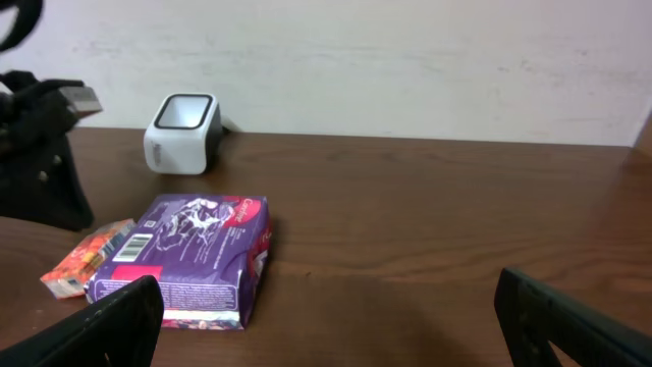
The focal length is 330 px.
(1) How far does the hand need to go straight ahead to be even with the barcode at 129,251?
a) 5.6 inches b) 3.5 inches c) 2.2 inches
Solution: a)
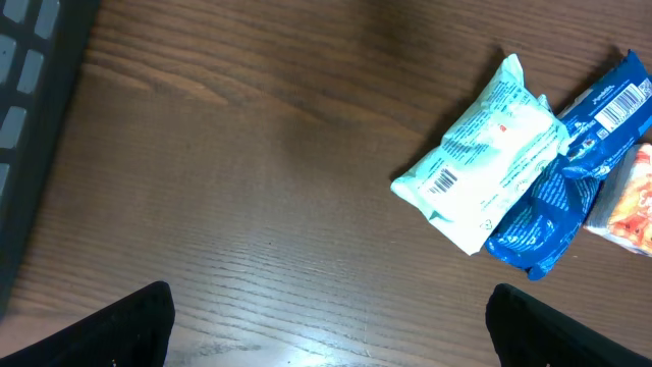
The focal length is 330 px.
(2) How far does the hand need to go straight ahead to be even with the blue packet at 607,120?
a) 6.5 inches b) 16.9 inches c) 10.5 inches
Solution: a)
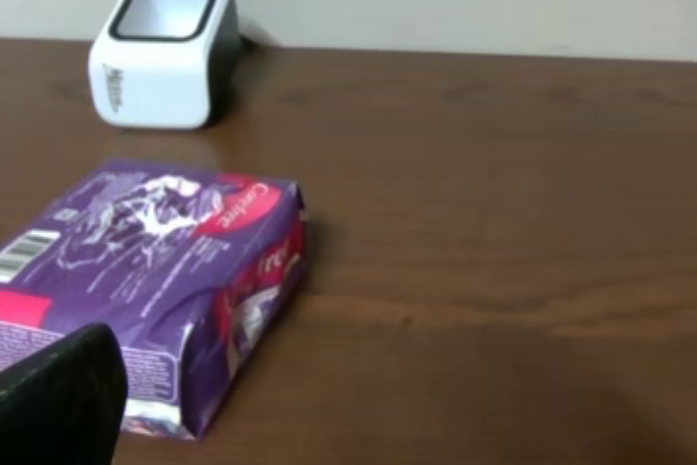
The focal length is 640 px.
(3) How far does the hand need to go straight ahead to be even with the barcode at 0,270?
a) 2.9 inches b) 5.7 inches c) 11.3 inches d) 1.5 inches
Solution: b)
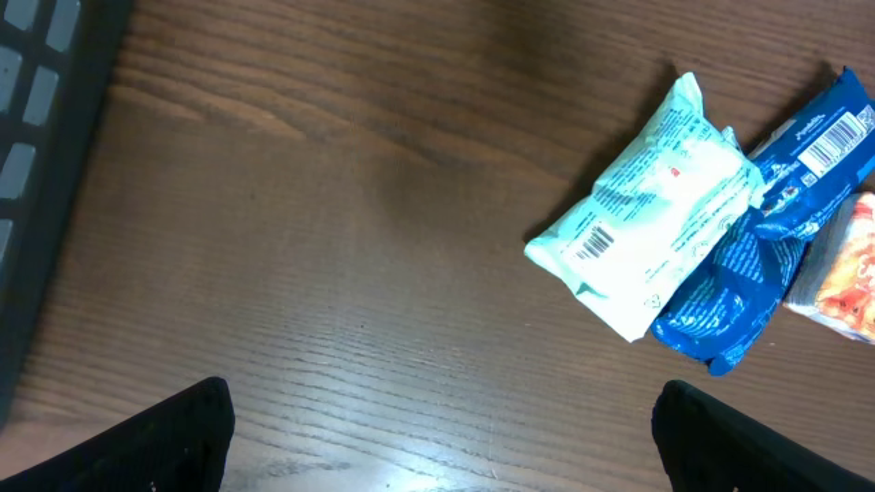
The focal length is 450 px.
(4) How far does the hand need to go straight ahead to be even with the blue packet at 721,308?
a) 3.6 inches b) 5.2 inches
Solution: b)
